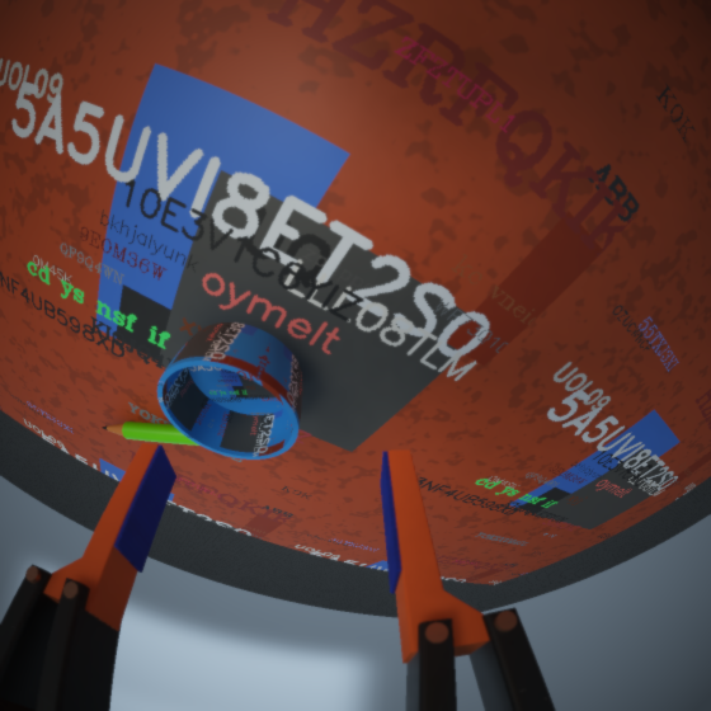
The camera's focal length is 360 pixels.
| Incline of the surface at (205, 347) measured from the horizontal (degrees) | 86 |
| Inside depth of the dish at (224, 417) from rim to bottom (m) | 0.023 |
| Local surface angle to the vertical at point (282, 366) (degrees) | 6 |
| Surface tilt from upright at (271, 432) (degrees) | 5 |
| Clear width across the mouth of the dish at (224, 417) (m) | 0.055 |
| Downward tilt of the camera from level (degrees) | 49 |
